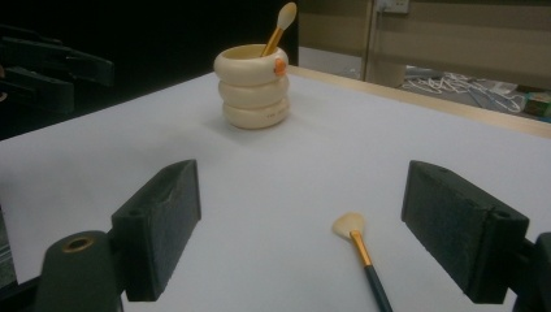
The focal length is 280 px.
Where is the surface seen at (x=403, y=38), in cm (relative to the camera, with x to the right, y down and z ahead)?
(69.2, -63.3, 151.3)

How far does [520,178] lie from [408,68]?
223.1 centimetres

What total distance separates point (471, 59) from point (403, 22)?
1.235 feet

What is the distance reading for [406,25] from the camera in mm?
1469

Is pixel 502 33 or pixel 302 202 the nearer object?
pixel 302 202

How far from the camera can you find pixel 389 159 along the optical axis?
1.080ft

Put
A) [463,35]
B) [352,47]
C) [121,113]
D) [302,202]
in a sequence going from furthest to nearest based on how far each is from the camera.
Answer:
[352,47] → [463,35] → [121,113] → [302,202]

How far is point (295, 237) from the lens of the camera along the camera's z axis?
0.807 feet

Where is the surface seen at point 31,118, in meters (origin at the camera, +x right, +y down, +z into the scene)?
(-0.400, -0.061, 0.462)

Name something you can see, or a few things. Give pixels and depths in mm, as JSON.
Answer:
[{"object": "brush", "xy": [360, 250], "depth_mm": 221}]

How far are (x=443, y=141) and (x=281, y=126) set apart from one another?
21.2cm

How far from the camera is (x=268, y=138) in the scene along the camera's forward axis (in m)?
0.387

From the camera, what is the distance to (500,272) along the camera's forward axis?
6.8 centimetres

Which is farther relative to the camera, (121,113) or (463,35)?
(463,35)

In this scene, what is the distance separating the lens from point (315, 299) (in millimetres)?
200

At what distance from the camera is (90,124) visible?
458 millimetres

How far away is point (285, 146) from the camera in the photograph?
367 millimetres

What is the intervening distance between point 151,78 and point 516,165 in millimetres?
596
